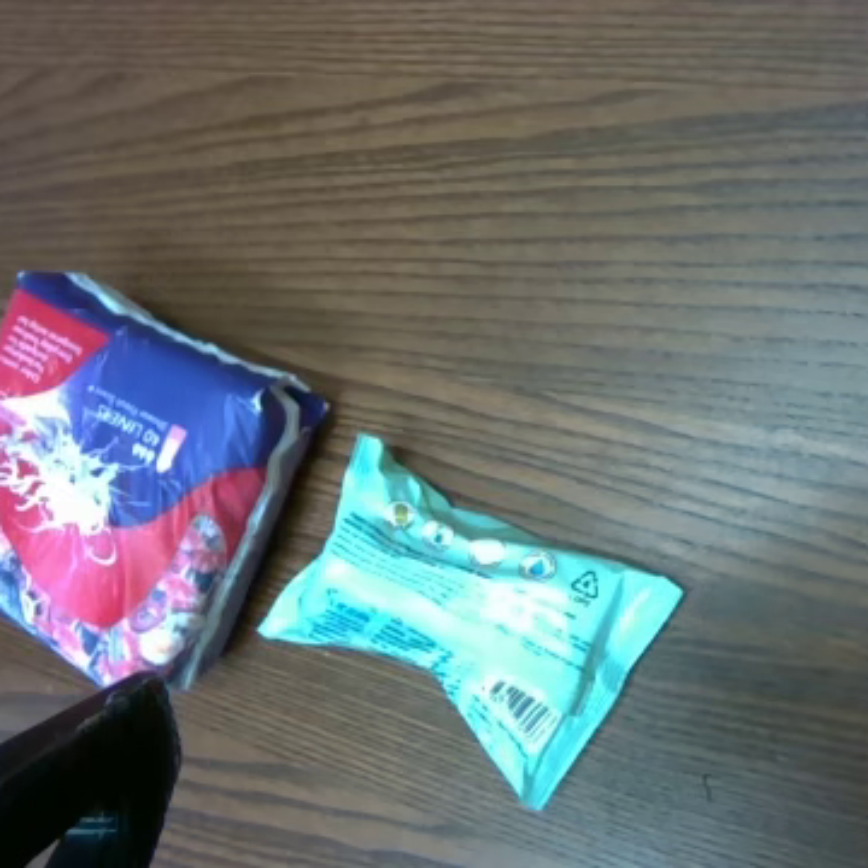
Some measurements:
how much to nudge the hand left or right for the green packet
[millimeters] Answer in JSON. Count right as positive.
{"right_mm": -39}

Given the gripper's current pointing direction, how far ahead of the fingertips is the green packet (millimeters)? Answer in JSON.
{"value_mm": 145}

